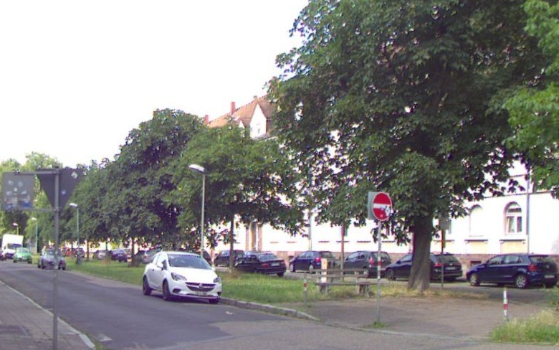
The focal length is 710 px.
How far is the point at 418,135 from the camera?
2349 cm

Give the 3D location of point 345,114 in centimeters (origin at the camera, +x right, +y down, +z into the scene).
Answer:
(200, -184, 2451)

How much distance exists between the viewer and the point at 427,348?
11.6 metres

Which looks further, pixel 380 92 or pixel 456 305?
pixel 380 92

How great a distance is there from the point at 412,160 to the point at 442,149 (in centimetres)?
142

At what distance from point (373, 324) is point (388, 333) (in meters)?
1.99

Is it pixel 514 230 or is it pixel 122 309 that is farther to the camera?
pixel 514 230

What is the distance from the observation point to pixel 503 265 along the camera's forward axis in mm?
33132

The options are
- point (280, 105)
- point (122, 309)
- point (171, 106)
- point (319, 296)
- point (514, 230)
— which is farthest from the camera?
point (171, 106)

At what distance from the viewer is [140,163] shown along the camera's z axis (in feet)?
134

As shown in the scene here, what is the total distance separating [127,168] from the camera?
4115cm

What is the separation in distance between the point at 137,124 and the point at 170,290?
21908 mm

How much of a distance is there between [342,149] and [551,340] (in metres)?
14.7

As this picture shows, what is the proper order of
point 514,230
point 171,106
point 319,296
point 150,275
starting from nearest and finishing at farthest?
point 319,296 < point 150,275 < point 514,230 < point 171,106

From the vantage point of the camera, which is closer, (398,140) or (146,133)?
(398,140)

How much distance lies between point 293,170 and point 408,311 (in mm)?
15354

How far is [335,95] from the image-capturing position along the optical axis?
26.4 meters

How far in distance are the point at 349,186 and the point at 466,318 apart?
7966mm

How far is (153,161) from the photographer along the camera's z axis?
132 ft

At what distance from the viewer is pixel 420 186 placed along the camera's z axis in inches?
859

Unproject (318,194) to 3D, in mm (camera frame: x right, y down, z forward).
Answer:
(1395, 750, 28800)

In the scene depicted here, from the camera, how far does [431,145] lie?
942 inches

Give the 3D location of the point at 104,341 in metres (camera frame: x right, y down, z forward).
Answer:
(-2.90, 2.70, 11.58)
